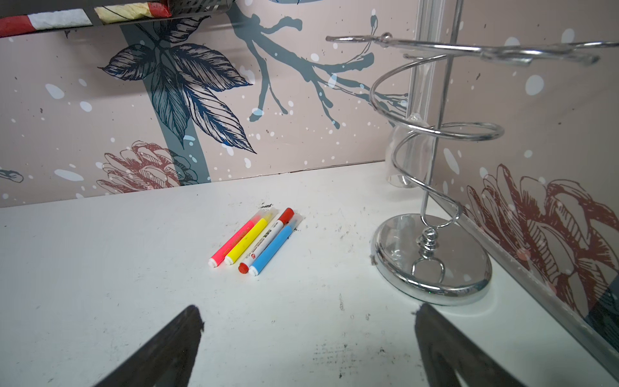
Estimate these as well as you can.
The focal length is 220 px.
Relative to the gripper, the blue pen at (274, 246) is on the left.
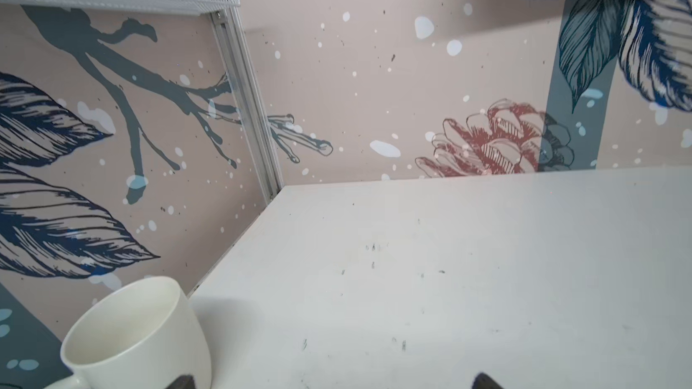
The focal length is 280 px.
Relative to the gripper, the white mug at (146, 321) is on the left.
